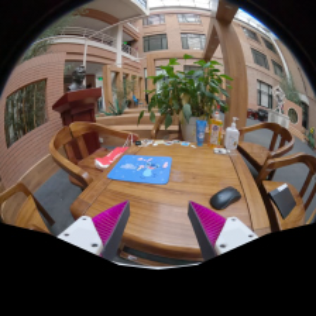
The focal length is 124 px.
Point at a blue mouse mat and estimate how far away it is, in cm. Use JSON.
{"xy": [143, 168], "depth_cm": 54.4}
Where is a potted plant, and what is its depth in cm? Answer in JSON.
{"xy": [186, 92], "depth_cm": 100.8}
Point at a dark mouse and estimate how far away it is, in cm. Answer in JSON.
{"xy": [228, 196], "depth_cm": 32.6}
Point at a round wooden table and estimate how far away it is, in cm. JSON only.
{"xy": [169, 197], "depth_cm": 38.5}
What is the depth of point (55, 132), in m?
1.534
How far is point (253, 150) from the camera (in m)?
1.023
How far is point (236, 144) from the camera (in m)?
0.653
